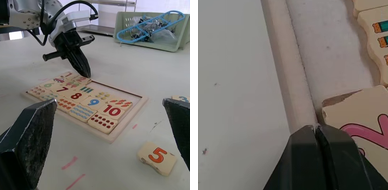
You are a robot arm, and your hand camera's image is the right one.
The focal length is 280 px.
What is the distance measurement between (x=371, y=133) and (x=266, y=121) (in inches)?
1.60

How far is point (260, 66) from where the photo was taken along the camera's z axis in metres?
0.121

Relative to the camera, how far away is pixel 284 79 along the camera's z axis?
0.386 ft

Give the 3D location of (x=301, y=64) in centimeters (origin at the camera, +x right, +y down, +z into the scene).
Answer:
(0.4, -1.3, 11.8)

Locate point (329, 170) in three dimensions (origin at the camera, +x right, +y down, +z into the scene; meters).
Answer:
(0.009, 0.019, 0.072)

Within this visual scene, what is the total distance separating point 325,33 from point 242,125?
53 mm

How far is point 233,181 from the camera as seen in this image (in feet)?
0.341

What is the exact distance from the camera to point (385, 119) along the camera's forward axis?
0.106 metres

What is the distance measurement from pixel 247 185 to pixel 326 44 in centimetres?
6.6

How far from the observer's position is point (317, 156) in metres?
0.073

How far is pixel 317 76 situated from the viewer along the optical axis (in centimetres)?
11.7

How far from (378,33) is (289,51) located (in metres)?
0.038

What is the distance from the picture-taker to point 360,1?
0.125 metres

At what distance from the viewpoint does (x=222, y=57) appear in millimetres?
124

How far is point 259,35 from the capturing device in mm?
127

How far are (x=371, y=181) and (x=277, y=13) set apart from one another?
0.289 feet

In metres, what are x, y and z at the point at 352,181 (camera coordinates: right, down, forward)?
(0.014, 0.021, 0.067)

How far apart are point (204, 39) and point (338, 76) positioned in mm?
62
